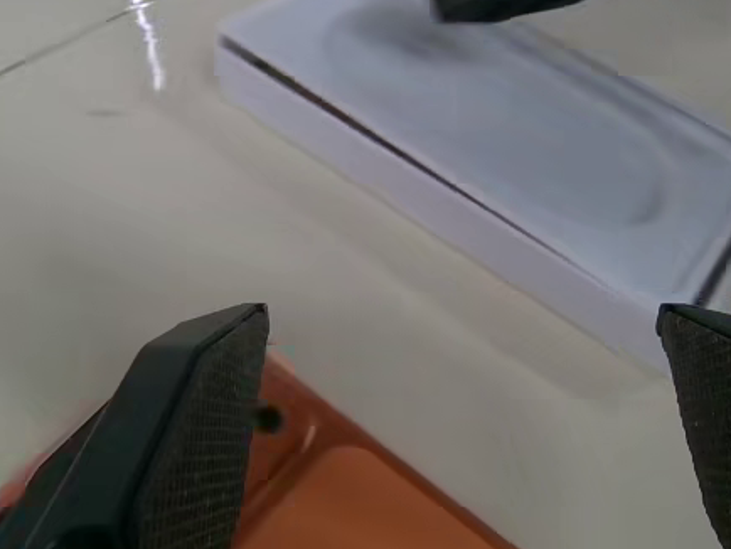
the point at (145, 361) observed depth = 8 cm.
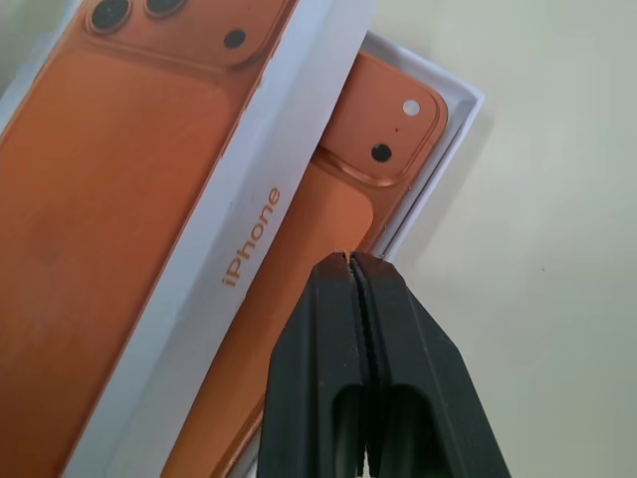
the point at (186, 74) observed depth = 10 cm.
